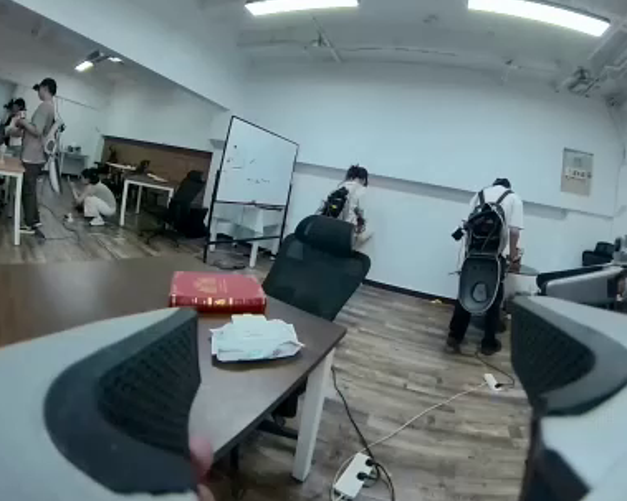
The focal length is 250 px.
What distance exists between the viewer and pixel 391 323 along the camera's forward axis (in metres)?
2.464

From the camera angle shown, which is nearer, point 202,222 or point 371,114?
point 371,114

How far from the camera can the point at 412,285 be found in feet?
10.342

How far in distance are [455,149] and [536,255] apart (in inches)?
66.98

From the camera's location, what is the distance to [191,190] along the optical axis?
3796 millimetres

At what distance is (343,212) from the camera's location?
2525 millimetres

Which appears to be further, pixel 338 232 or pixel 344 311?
pixel 344 311

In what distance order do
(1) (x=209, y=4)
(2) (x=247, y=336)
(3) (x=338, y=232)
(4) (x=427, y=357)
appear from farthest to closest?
1. (1) (x=209, y=4)
2. (4) (x=427, y=357)
3. (3) (x=338, y=232)
4. (2) (x=247, y=336)

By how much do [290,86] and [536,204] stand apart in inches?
154.98

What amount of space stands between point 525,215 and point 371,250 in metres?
2.031

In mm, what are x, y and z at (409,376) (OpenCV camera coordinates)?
(644, 928, 1693)

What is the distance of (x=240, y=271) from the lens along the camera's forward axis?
3193 mm

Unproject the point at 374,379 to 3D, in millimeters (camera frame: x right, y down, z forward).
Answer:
(387, 899, 1666)

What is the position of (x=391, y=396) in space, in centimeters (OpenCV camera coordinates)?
(45.3, 94.6, 150.6)

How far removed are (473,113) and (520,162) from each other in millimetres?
874

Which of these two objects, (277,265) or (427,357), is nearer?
(277,265)

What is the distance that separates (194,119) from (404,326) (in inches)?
189.82

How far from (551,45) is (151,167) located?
692.9cm

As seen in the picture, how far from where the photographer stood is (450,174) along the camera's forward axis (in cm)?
267.4

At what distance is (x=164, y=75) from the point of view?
2.529 m

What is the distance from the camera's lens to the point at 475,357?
1858mm

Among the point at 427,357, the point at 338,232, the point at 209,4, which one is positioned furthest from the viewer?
the point at 209,4

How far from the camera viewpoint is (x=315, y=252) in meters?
1.314
